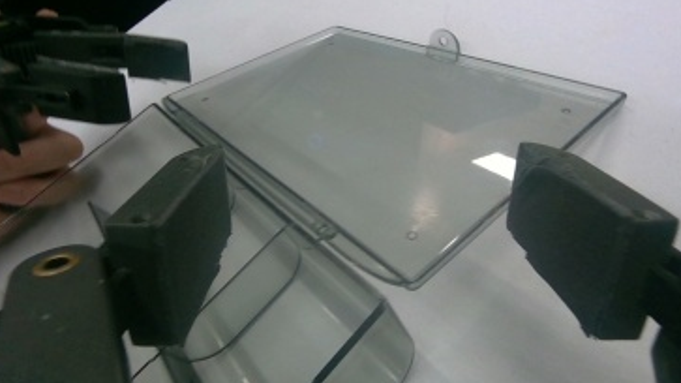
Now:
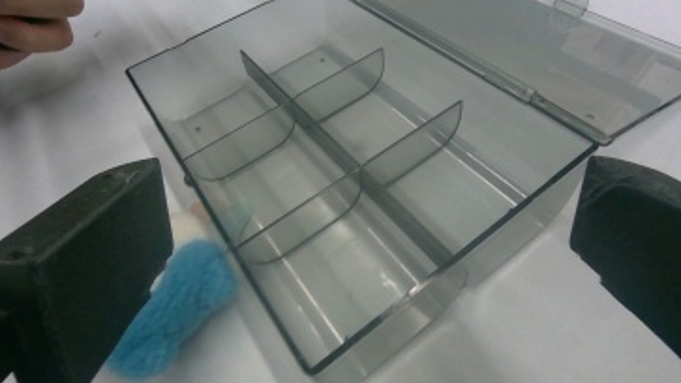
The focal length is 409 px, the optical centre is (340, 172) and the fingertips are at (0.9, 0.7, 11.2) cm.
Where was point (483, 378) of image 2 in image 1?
out of view
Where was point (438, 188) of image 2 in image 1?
[283, 340]
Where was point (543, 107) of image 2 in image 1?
[327, 251]
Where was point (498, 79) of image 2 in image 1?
[291, 214]
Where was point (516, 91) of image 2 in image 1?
[308, 226]
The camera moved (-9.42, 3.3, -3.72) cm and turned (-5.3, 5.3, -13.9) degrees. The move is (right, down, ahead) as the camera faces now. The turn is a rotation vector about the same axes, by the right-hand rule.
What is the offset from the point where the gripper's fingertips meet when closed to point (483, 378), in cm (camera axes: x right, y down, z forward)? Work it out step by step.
Match in image 1: out of view, so can't triangulate
Depth by eye ≈ 14.1 cm
Right of the camera = (x − centre x) × depth ÷ focal length = (483 − 340) × 14.1 ÷ 409 = 4.9 cm
Down from the camera = (y − centre y) × depth ÷ focal length = (378 − 172) × 14.1 ÷ 409 = 7.1 cm
Offset = (right, down, depth) − fingertips = (4.9, 7.1, 14.1) − (0.9, 0.7, 11.2) = (4.0, 6.4, 2.9) cm
Between the fingers? no
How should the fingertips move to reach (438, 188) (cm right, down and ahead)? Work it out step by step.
Match in image 1: (283, 340)
Lens distortion: small
Without the rotation = (283, 340) rotated by (5.3, -5.3, 13.9) degrees = (212, 278)
Parallax in x = 212 − 438 = -226 px
Pixels from centre = 212 − 340 = -128 px
Depth = (focal length × move right − pixels from centre × move ahead) ÷ parallax = (409 × (-9.42) − (-128) × (-3.72)) ÷ (-226) = (-3852.78 − 476.16) ÷ (-226) = -4328.94 ÷ (-226) = 19.2 cm
Right of the camera = (x − centre x) × depth ÷ focal length = (438 − 340) × 19.2 ÷ 409 = 4.6 cm
Down from the camera = (y − centre y) × depth ÷ focal length = (188 − 172) × 19.2 ÷ 409 = 0.8 cm
Offset = (right, down, depth) − fingertips = (4.6, 0.8, 19.2) − (0.9, 0.7, 11.2) = (3.7, 0.1, 8.0) cm
Between the fingers? no
